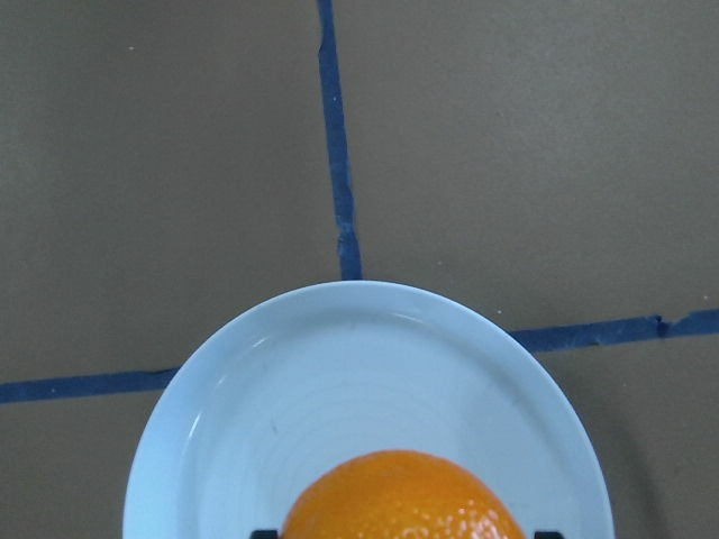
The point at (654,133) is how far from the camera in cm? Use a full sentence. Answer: The distance between the lens and the point at (654,133) is 23.3 cm.
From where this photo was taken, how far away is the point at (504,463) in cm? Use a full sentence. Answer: Looking through the camera, the point at (504,463) is about 20.8 cm away.
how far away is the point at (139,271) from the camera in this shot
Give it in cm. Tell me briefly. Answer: The point at (139,271) sits 25.7 cm from the camera.
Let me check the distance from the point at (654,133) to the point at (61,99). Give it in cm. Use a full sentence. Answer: The estimated distance from the point at (61,99) to the point at (654,133) is 30.6 cm.
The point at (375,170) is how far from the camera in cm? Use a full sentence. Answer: From the lens, the point at (375,170) is about 24.9 cm away.
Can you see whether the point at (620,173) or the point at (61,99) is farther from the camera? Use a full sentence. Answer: As for the point at (620,173) and the point at (61,99), the farther away is the point at (61,99).
